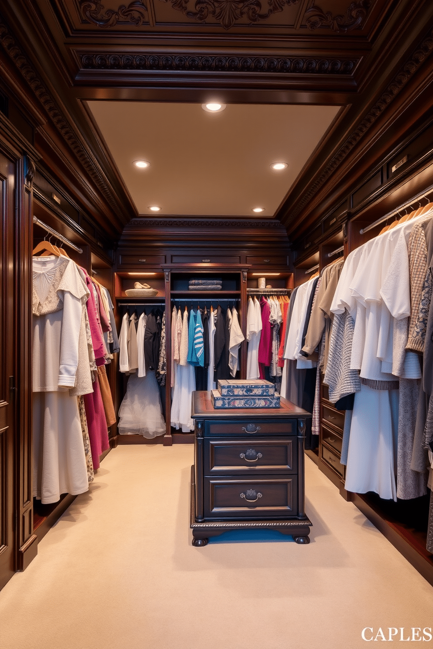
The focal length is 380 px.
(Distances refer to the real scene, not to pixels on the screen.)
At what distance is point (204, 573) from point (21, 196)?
220 centimetres

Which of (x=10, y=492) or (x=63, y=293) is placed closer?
(x=10, y=492)

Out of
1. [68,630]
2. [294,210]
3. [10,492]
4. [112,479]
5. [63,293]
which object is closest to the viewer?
[68,630]

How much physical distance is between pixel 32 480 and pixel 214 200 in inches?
117

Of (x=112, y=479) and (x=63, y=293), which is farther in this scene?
(x=112, y=479)

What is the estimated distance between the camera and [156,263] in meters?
4.66

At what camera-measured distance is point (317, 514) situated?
2631 millimetres

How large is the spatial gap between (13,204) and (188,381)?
303 cm

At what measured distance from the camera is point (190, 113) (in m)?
2.34

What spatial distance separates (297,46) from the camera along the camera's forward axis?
6.13 feet

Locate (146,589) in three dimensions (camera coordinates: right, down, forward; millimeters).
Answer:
(-338, 1291, 1828)

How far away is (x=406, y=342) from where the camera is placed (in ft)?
6.27

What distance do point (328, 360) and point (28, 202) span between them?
2.09m

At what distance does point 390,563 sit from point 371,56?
264cm

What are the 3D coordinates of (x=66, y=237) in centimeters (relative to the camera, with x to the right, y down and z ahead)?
(-129, -75, 324)

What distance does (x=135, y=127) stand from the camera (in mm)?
2506

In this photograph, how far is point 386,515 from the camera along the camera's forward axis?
239 cm

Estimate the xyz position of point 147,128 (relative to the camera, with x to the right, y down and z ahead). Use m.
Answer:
(-0.46, -1.32, 2.52)

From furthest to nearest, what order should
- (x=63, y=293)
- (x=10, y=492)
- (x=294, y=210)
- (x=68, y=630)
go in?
1. (x=294, y=210)
2. (x=63, y=293)
3. (x=10, y=492)
4. (x=68, y=630)

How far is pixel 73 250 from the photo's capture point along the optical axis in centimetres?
358

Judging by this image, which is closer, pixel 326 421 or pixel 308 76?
pixel 308 76

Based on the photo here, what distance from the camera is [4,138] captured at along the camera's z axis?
1804mm

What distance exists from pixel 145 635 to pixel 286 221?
13.1 ft
